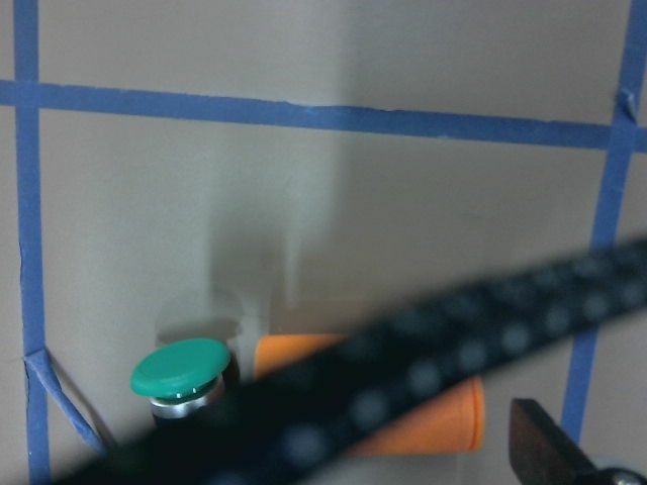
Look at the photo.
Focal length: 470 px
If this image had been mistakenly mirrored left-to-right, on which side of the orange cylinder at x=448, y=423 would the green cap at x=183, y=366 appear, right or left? Right
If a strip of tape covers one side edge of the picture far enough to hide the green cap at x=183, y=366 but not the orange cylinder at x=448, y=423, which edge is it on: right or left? Left
